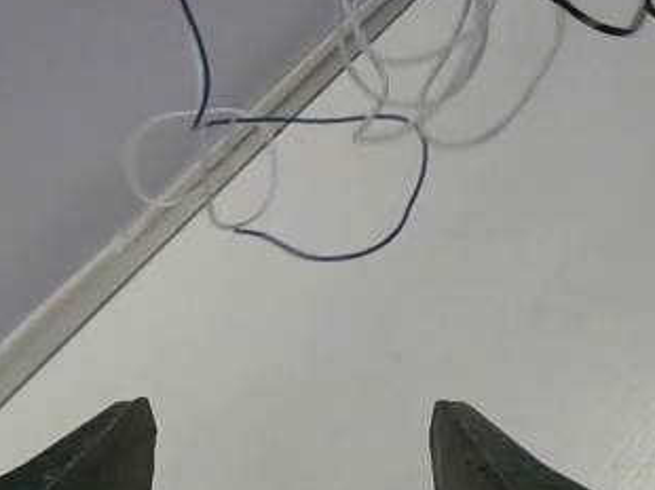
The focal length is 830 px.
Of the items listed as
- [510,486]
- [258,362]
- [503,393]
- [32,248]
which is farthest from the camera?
[32,248]

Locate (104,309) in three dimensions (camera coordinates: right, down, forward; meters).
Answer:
(-0.157, 0.046, 0.580)

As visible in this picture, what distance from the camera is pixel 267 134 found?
0.651 meters

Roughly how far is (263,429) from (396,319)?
0.359 feet

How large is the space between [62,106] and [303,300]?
7.78 inches

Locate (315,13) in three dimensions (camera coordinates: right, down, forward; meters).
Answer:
(-0.010, -0.184, 0.685)

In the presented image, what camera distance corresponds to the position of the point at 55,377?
55.3 cm

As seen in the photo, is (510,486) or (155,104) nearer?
(510,486)

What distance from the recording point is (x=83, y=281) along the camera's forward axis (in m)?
0.602

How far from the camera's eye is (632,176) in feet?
1.835

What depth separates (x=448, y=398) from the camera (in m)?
0.489

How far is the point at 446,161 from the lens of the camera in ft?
1.964

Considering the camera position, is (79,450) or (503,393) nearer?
(79,450)

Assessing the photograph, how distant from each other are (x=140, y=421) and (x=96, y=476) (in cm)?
2.8

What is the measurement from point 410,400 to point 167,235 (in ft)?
0.749

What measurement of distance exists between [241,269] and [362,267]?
0.278ft

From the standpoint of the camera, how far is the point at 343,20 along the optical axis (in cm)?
70.3

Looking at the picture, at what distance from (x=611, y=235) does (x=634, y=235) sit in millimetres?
14

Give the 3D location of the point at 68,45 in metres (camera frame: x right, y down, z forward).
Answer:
(-0.159, -0.121, 0.517)

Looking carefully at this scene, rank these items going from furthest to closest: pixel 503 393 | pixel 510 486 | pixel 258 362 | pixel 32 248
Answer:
pixel 32 248, pixel 258 362, pixel 503 393, pixel 510 486

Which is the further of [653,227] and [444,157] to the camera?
[444,157]

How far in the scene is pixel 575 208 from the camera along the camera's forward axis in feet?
1.815

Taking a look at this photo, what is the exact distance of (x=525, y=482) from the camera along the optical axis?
3.85 inches
